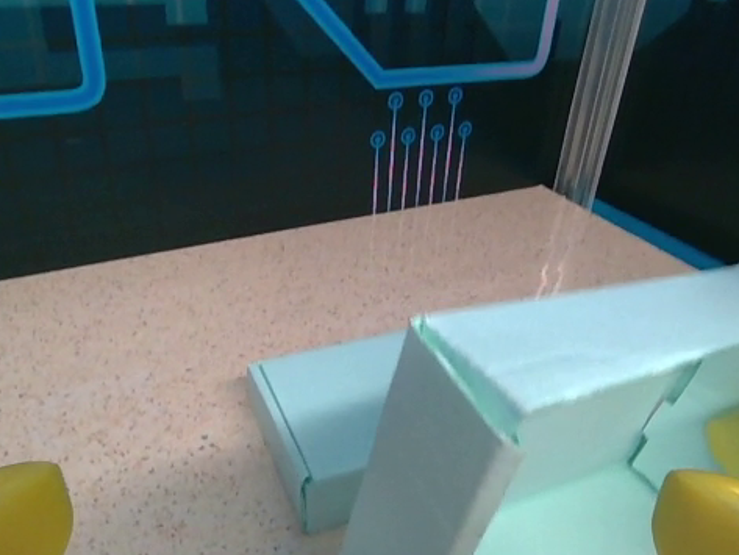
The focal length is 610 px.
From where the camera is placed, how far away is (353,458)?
321 mm

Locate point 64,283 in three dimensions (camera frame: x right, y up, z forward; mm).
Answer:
(-267, -5, 524)

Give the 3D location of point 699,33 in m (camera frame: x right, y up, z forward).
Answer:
(0.334, 0.247, 0.620)

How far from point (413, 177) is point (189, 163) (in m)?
0.25

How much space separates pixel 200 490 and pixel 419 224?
0.40m

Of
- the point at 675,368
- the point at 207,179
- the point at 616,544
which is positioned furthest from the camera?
the point at 207,179

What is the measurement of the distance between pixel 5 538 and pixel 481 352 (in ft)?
0.32

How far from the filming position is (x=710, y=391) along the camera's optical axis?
0.23 m

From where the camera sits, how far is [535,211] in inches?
28.00

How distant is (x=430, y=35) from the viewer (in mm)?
611

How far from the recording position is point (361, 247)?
0.61 m

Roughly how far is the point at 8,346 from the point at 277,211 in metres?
0.28

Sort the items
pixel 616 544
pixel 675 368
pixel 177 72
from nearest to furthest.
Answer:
1. pixel 675 368
2. pixel 616 544
3. pixel 177 72

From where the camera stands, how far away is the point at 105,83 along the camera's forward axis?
49.2 centimetres

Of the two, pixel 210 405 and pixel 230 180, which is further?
pixel 230 180

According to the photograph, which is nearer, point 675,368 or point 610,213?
point 675,368

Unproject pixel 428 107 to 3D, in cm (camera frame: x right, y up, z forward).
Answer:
(6.3, 18.2, 65.0)

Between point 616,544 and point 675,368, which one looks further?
point 616,544

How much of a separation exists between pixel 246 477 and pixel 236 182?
0.32 meters

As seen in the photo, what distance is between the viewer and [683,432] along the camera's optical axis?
243 mm

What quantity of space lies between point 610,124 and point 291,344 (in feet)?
1.61

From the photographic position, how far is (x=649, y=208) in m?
0.72

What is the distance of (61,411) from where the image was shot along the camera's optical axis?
393mm
